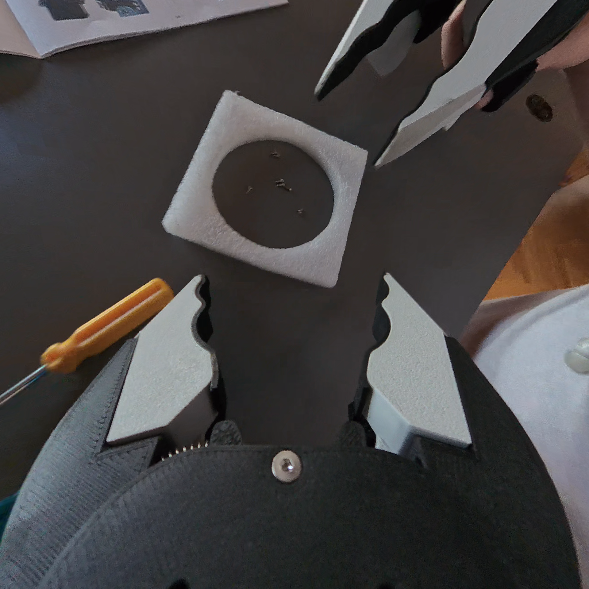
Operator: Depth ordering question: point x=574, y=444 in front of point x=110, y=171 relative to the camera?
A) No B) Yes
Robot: B
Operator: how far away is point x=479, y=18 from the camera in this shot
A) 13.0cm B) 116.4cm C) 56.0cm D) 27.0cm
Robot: A
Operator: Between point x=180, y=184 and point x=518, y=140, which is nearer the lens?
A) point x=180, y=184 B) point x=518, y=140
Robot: A
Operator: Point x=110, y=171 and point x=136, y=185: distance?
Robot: 1.9cm
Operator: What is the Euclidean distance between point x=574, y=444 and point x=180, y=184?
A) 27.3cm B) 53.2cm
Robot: A
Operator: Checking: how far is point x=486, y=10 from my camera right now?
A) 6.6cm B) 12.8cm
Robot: B
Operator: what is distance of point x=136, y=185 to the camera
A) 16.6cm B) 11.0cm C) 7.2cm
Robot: A
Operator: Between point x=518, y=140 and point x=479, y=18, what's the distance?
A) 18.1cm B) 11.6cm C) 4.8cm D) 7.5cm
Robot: A
